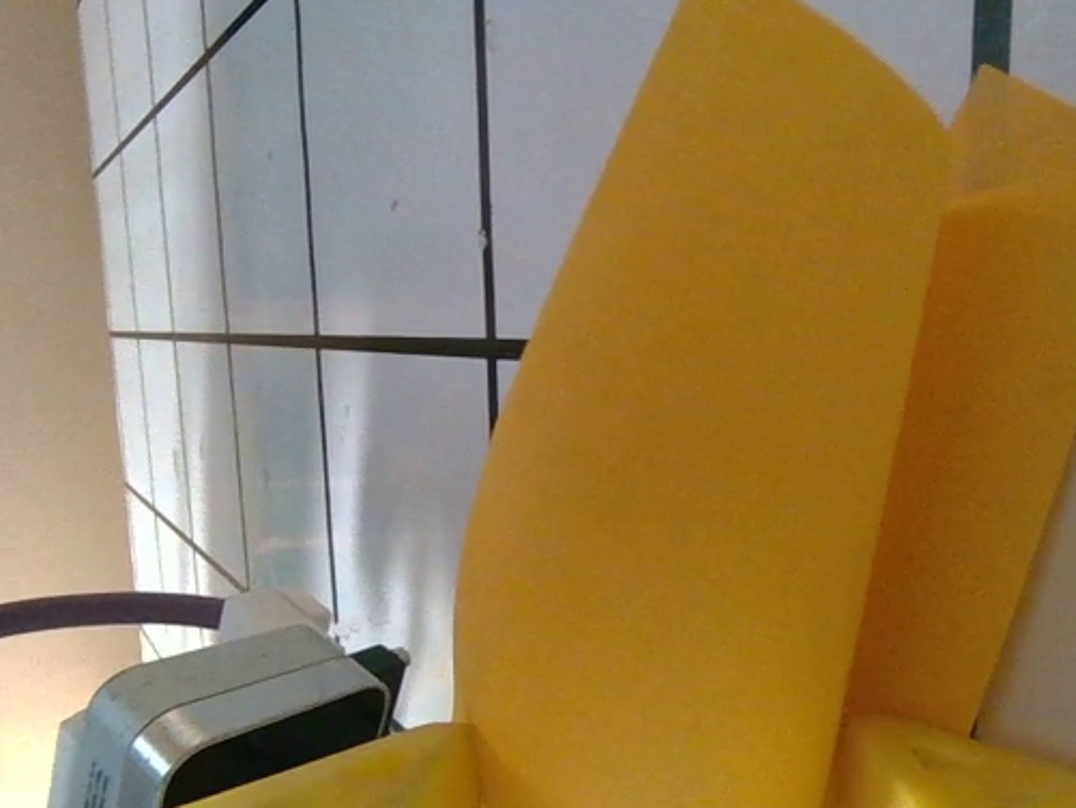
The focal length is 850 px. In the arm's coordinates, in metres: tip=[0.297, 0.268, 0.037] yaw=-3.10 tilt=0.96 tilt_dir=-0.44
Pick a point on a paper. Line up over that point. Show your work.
Paper: pixel (701, 572)
Spot straight below the gripper: (653, 765)
Offset right in the image ≈ 0.011 m
Offset up in the image ≈ 0.024 m
Image right, in the arm's axes = (cos(yaw), sin(yaw)) = (cos(-3.10), sin(-3.10)) = (-0.999, -0.042)
Image up, in the arm's axes = (-sin(yaw), cos(yaw)) = (0.042, -0.999)
Move = offset right · image right + offset up · image up = 0.011 · (-0.999, -0.042) + 0.024 · (0.042, -0.999) = (-0.010, -0.024) m
New position = tip + move = (0.297, 0.268) + (-0.010, -0.024) = (0.287, 0.244) m
Distance to move = √((-0.010)² + (-0.024)²) = 0.026 m
Lined up before the move (within 0.02 m)? 0.026 ≥ 0.02, so no
